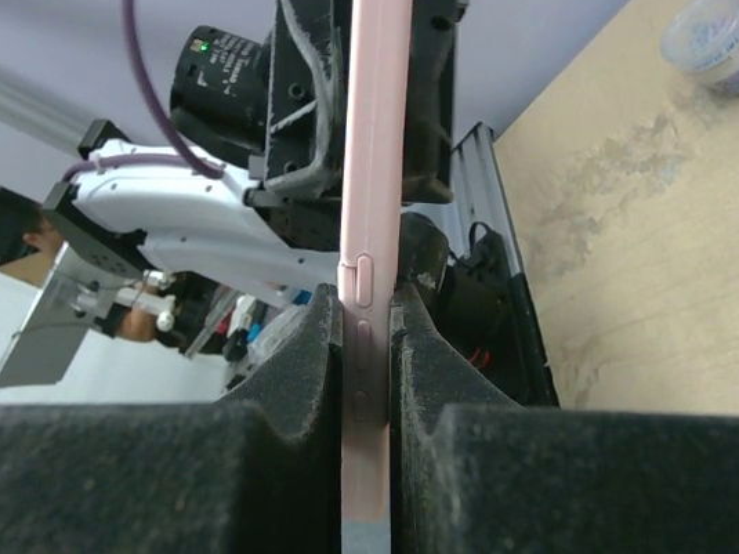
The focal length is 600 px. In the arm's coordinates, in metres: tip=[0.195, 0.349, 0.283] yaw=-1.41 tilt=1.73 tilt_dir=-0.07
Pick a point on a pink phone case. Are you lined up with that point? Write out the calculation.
Pink phone case: pixel (369, 290)
Going straight down, the gripper lands: right of the picture
Offset right in the picture ≈ 0.020 m, after correcting for the viewing angle (in raw pixels, the point is left of the landing spot)
Offset up in the picture ≈ -0.027 m
Picture right, in the arm's axes = (cos(yaw), sin(yaw)) = (cos(-1.41), sin(-1.41)) = (0.160, -0.987)
Picture up, in the arm's axes = (-sin(yaw), cos(yaw)) = (0.987, 0.160)
Move = offset right × picture right + offset up × picture up = 0.020 × (0.160, -0.987) + (-0.027) × (0.987, 0.160) = (-0.023, -0.024) m
Target = tip + move = (0.195, 0.349) + (-0.023, -0.024) = (0.172, 0.325) m
Distance to move = √((-0.023)² + (-0.024)²) = 0.033 m
Lined up (within 0.02 m)? 0.033 ≥ 0.02, so no
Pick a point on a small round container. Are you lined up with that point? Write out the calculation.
Small round container: pixel (718, 44)
Going straight down, the gripper lands: right of the picture
Offset right in the picture ≈ 0.108 m, after correcting for the viewing angle (in raw pixels, the point is left of the landing spot)
Offset up in the picture ≈ 0.282 m
Picture right, in the arm's axes = (cos(yaw), sin(yaw)) = (cos(-1.41), sin(-1.41)) = (0.160, -0.987)
Picture up, in the arm's axes = (-sin(yaw), cos(yaw)) = (0.987, 0.160)
Move = offset right × picture right + offset up × picture up = 0.108 × (0.160, -0.987) + 0.282 × (0.987, 0.160) = (0.296, -0.061) m
Target = tip + move = (0.195, 0.349) + (0.296, -0.061) = (0.491, 0.288) m
Distance to move = √(0.296² + (-0.061)²) = 0.302 m
Lined up (within 0.02 m)? 0.302 ≥ 0.02, so no
